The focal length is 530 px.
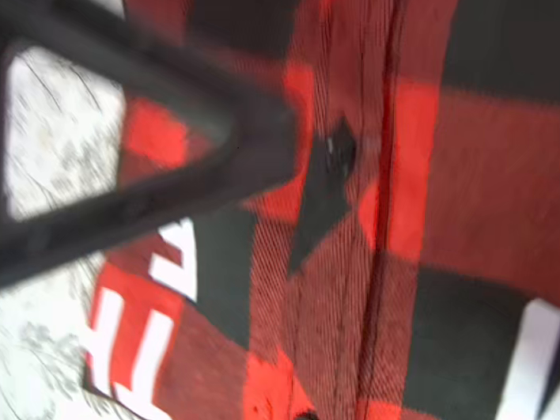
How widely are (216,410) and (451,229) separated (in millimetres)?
99

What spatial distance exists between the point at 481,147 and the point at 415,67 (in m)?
0.023

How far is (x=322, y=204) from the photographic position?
0.138 metres

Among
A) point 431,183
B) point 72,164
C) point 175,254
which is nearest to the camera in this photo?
point 431,183

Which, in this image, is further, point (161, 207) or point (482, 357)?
point (482, 357)

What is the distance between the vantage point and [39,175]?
0.305m

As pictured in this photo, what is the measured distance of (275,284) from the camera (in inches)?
5.95

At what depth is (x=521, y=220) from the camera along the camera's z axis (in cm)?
10.9

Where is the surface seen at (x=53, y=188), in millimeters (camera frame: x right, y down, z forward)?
(-117, -12, 298)

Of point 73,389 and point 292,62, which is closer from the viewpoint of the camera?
point 292,62

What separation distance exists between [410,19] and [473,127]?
0.089 ft

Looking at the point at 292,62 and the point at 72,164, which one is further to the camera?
the point at 72,164

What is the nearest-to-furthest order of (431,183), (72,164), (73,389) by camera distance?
1. (431,183)
2. (72,164)
3. (73,389)

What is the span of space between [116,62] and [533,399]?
0.354ft

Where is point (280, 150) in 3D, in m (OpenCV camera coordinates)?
(0.001, -0.011, 0.107)

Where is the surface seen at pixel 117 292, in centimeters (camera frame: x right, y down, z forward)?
(-5.7, 2.7, 20.5)

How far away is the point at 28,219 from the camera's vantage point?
9.6 centimetres

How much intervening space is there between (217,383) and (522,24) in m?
0.132

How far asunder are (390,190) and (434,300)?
0.027m

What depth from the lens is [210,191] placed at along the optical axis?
0.334 feet

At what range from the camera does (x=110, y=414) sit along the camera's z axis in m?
0.290

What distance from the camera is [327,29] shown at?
130mm

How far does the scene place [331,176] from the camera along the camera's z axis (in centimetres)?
13.4
